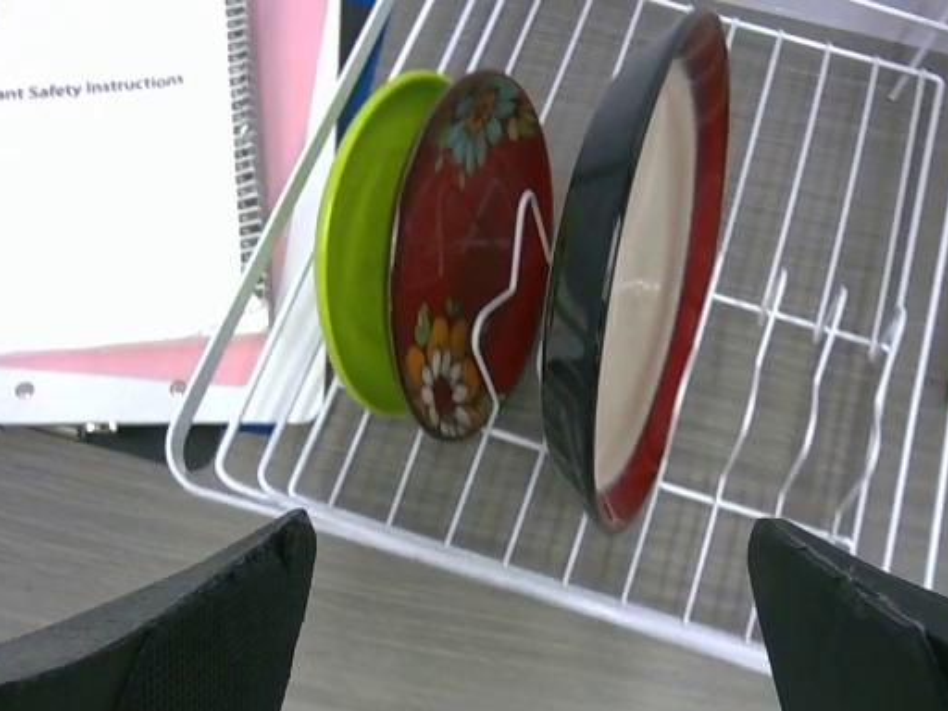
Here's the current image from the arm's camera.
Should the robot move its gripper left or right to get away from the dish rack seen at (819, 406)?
Left.
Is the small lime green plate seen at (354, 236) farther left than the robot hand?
Yes.
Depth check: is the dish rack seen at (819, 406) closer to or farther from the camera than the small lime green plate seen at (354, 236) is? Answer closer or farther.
Farther.
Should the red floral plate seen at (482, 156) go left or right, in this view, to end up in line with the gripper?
Right.
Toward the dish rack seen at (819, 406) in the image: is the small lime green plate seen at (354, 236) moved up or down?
Down.
